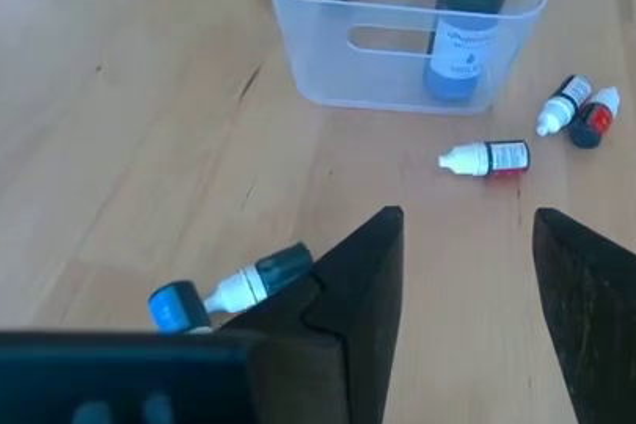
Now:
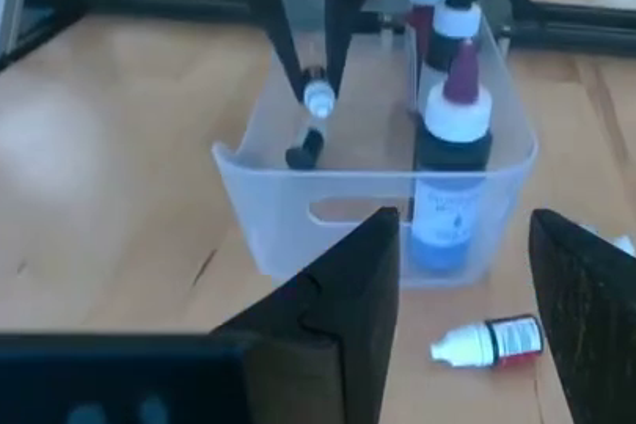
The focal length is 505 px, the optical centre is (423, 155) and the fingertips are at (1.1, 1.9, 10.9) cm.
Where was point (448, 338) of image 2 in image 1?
[453, 152]
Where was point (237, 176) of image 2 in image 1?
[286, 1]
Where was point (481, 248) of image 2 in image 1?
[487, 86]
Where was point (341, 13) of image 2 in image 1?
out of view
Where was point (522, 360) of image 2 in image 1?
[510, 174]
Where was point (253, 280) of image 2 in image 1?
[292, 97]
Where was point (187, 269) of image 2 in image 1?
[233, 85]
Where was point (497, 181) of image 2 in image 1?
[508, 25]
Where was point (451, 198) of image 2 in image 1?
[467, 37]
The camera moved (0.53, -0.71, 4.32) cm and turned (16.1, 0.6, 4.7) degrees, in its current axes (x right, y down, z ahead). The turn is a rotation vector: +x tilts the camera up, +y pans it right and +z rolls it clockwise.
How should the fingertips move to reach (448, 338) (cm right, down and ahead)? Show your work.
Same point in image 1: (453, 152)
Lens distortion: small
Without the rotation = (453, 152) rotated by (-16.1, -0.6, -4.7) degrees = (454, 295)
Disparity in y = 295 − 338 = -43 px
Pixels from centre = 295 − 155 = 140 px
Depth = (focal length × move down − pixels from centre × move ahead) / disparity = (505 × (-0.71) − 140 × 4.32) / (-43) = (-358.55 − 604.8) / (-43) = -963.35 / (-43) = 22.4 cm
Right of the camera = (x − centre x) × depth / focal length = (448 − 423) × 22.4 / 505 = 1.1 cm
Down from the camera = (y − centre y) × depth / focal length = (338 − 155) × 22.4 / 505 = 8.1 cm
From the fingertips = (right, down, depth) − fingertips = (1.1, 8.1, 22.4) − (1.1, 1.9, 10.9) = (0.0, 6.2, 11.5) cm
Between the fingers? no
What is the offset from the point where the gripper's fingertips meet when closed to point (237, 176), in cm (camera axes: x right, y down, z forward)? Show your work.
Same point in image 1: (286, 1)
Lens distortion: small
Without the rotation = (286, 1) rotated by (-16.1, -0.6, -4.7) degrees = (280, 158)
Disparity in x = 280 − 237 = 43 px
Pixels from centre = 280 − 423 = -143 px
Depth = (focal length × move right − pixels from centre × move ahead) / disparity = (505 × 0.53 − (-143) × 4.32) / 43 = (267.65 − (-617.76)) / 43 = 885.41 / 43 = 20.6 cm
Right of the camera = (x − centre x) × depth / focal length = (237 − 423) × 20.6 / 505 = -7.6 cm
Down from the camera = (y − centre y) × depth / focal length = (176 − 155) × 20.6 / 505 = 0.9 cm
From the fingertips = (right, down, depth) − fingertips = (-7.6, 0.9, 20.6) − (1.1, 1.9, 10.9) = (-8.7, -1.0, 9.7) cm
Between the fingers? no
